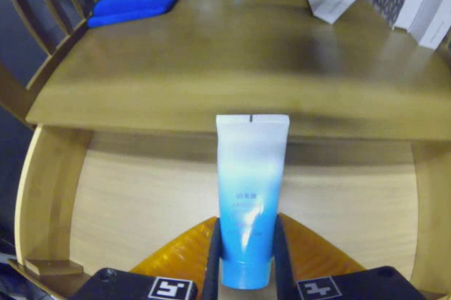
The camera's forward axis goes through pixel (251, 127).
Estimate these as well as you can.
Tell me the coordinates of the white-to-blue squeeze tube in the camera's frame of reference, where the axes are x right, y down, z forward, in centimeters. [-0.1, 4.1, 11.6]
